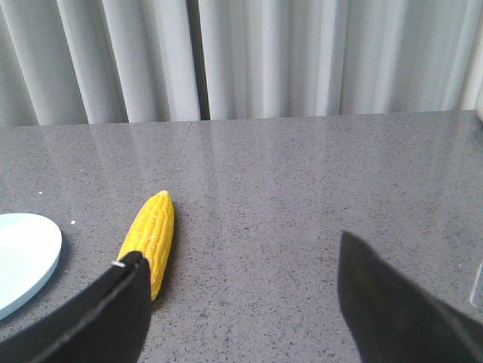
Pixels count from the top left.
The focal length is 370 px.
how far do I still have to push forward to be even with the plate seen at 31,238 -> 0.305 metres
Is the plate seen at 31,238 located on the left relative to the gripper in this image? -> yes
